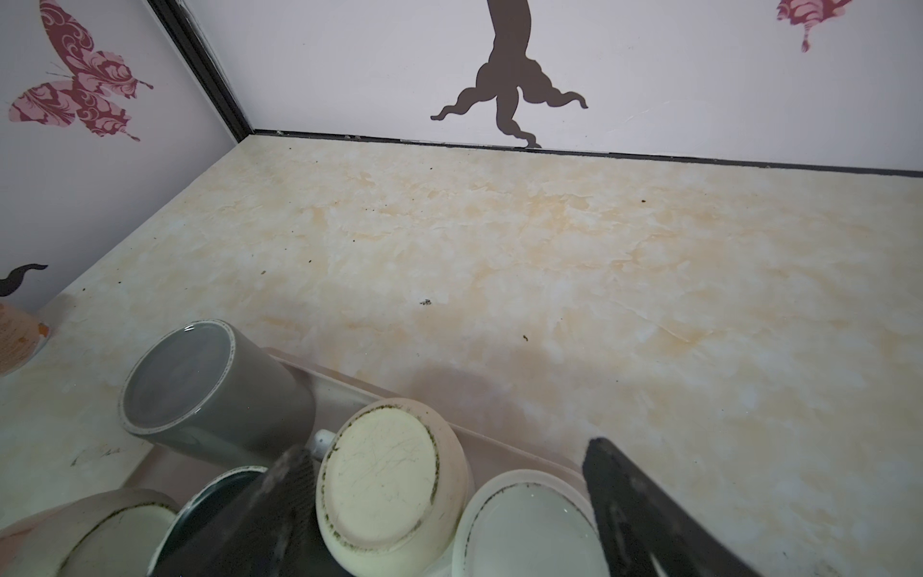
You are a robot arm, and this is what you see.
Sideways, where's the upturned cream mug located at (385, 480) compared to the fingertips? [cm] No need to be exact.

3 cm left.

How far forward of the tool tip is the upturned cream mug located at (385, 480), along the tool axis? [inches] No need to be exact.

Around 2 in.

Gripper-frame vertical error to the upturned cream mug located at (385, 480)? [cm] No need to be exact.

9 cm down.

